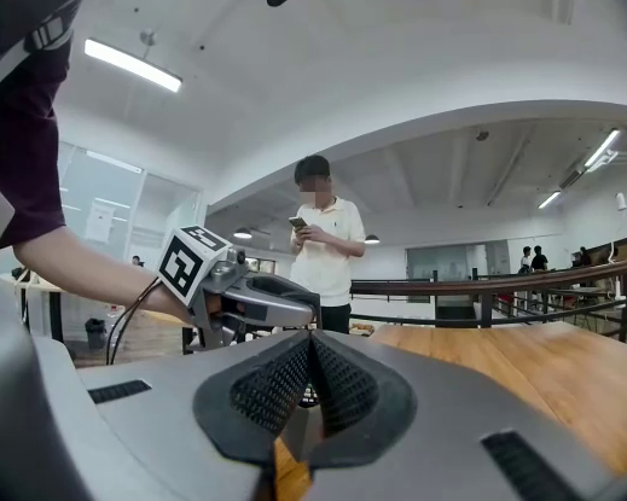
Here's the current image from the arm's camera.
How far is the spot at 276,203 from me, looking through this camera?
Roughly 4835 mm.
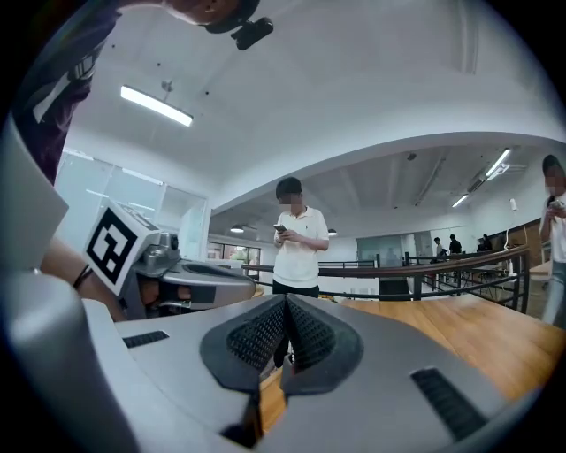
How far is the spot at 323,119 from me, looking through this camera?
Roughly 1643 mm.
